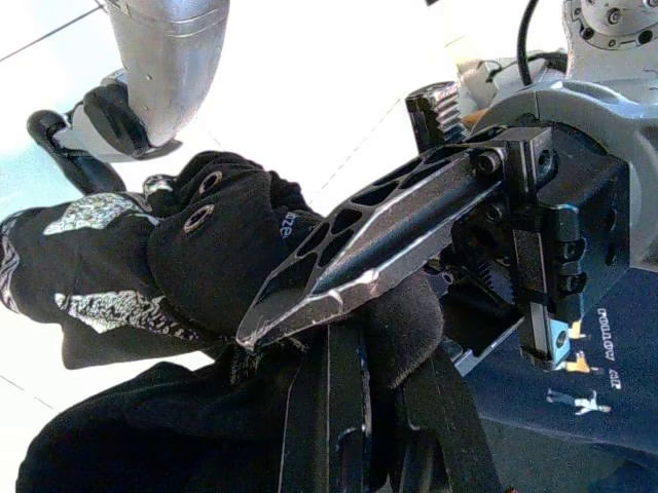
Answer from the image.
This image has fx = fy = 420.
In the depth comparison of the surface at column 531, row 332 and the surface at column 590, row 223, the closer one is the surface at column 590, row 223.
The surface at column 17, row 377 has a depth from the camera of 63.7 cm.
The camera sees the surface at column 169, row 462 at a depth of 10.2 cm.
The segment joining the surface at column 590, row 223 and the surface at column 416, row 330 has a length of 5.5 cm.
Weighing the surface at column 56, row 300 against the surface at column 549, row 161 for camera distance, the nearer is the surface at column 549, row 161.
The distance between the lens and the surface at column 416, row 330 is 8.1 cm.
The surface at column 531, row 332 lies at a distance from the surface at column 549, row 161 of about 5.1 cm.
